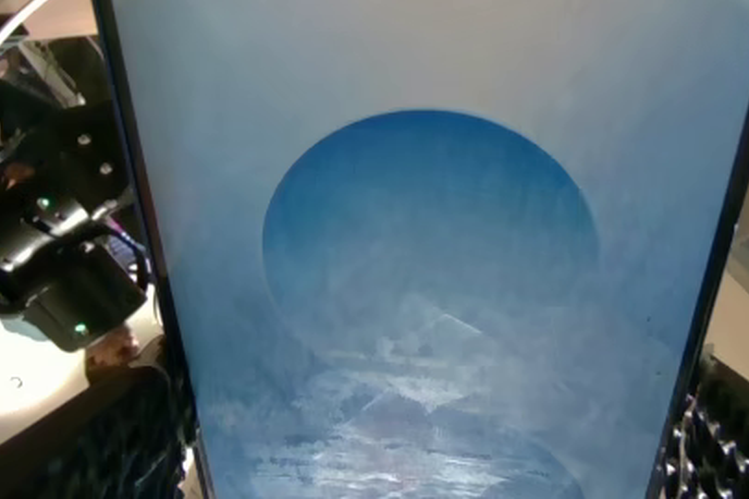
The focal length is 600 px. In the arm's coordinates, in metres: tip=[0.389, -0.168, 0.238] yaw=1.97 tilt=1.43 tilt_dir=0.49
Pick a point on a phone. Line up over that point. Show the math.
Phone: at (446, 34)
Where the gripper would land: (431, 379)
Gap right in the image ≈ 0.031 m
Gap up in the image ≈ 0.011 m
Image right, in the arm's axes = (cos(yaw), sin(yaw)) = (cos(1.97), sin(1.97)) = (-0.389, 0.921)
Image up, in the arm's axes = (-sin(yaw), cos(yaw)) = (-0.921, -0.389)
Move = gap right · image right + gap up · image up = 0.031 · (-0.389, 0.921) + 0.011 · (-0.921, -0.389) = (-0.022, 0.024) m
Target = tip + move = (0.389, -0.168) + (-0.022, 0.024) = (0.367, -0.144) m
Length of the move = √((-0.022)² + 0.024²) = 0.033 m
Lined up before the move (within 0.02 m)? 0.033 ≥ 0.02, so no
